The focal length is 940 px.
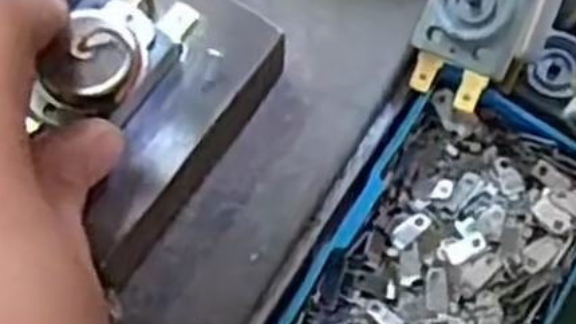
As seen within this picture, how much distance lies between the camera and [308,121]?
0.28 metres

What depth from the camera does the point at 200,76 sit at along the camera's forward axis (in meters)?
0.26

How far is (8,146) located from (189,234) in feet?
0.29

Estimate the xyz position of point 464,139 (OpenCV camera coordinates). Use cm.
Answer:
(5.6, -0.7, 29.8)

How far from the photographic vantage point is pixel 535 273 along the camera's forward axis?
283 millimetres

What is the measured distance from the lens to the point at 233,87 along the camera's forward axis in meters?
0.25

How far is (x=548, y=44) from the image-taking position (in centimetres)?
30.7

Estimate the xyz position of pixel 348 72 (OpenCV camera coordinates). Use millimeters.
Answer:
(18, -27, 286)

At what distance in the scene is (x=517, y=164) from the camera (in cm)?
29.4

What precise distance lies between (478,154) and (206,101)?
9.3cm

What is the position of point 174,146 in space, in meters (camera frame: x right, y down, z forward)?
(-0.030, -0.004, 0.251)

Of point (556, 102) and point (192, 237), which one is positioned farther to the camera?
point (556, 102)

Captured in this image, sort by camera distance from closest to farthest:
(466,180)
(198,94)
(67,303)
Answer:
1. (67,303)
2. (198,94)
3. (466,180)

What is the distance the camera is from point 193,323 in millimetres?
261

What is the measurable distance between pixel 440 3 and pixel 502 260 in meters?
0.08

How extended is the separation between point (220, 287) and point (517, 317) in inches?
3.56

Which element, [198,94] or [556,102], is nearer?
[198,94]

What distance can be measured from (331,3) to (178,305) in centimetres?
10.4

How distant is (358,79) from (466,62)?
33 millimetres

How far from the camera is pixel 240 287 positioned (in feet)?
0.87

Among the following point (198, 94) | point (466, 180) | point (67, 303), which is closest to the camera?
point (67, 303)

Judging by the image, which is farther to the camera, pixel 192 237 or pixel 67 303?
pixel 192 237

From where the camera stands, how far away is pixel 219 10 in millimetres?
259
